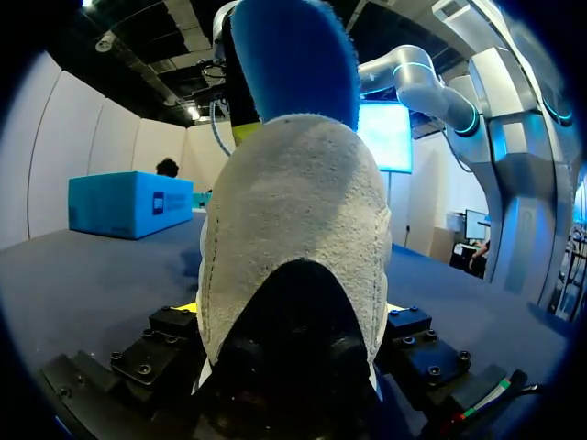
How distant is the surface at <208, 186> from the surface at <455, 260>? I need it in feet. Leave out the unit. 11.0
The surface at <455, 260> and the surface at <416, 195>: which of them is farther from the lens? surface at <416, 195>
Estimate the camera's range to the surface at <215, 159>. I need it in feet. Leave out the unit. 7.7
Are the camera and the surface at <449, 293> separated by more than 0.39ft? Reply YES or NO. YES
Camera-to-surface at <406, 218> range? I need it in feet. Leave out the unit. 7.5
